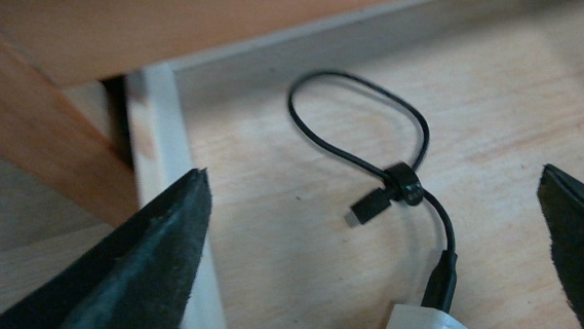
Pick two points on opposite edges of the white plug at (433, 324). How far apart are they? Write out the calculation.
Physical span: about 3.5 cm
Edge pixels: (388, 324), (463, 324)
Apparent span = 463 - 388 = 75 px
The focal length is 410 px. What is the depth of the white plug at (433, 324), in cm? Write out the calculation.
Depth = focal length * physical span / apparent span = 410 * 3.5 / 75 = 19.1 cm
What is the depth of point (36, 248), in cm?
53.0
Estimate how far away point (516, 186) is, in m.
0.25
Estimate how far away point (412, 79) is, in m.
0.30
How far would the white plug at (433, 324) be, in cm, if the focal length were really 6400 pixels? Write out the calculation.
Depth = focal length * physical span / apparent span = 6400 * 3.5 / 75 = 298.7 cm
